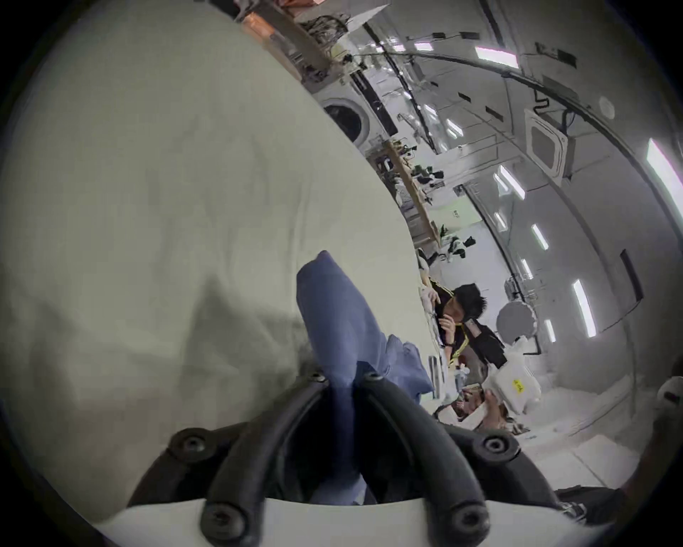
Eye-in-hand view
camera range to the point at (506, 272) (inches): 214.1
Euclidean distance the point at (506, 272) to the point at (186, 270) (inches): 307.3
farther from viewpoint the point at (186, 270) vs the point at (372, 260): point at (372, 260)
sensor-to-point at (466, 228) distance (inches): 184.2
